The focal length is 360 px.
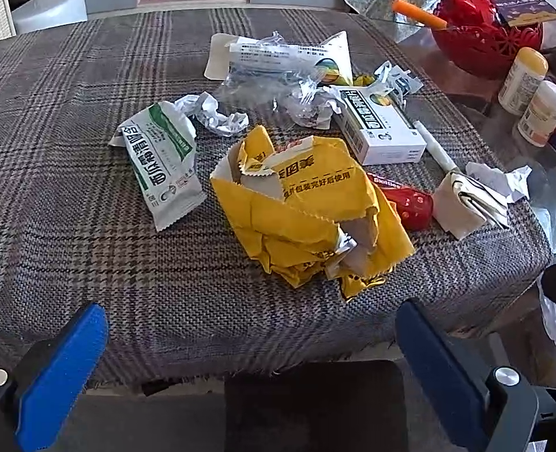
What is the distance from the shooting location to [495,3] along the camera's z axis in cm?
45.8

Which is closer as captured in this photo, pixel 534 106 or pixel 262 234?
pixel 262 234

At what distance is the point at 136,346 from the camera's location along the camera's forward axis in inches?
8.26

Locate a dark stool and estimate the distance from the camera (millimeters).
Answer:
[314,443], 303 millimeters

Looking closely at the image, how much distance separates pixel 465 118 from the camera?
38.0 centimetres

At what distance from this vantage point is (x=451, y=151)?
34.4 cm

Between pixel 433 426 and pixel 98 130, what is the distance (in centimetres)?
67.3

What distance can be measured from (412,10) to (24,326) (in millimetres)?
605

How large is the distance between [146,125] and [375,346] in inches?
11.93

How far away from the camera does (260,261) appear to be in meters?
0.216

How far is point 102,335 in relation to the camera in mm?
105

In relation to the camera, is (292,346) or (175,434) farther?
(175,434)

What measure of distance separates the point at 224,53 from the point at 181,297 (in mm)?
285

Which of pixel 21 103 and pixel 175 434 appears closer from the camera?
pixel 21 103

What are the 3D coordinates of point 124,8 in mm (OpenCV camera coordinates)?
(-673, -962, 1257)

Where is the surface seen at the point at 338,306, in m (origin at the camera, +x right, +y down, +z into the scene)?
(0.040, 0.053, 0.228)

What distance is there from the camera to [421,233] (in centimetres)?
27.2

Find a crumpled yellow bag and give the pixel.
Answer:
[305,212]

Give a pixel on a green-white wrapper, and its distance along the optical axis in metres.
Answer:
(164,160), 0.262 metres

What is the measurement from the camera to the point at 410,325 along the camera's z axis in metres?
0.106
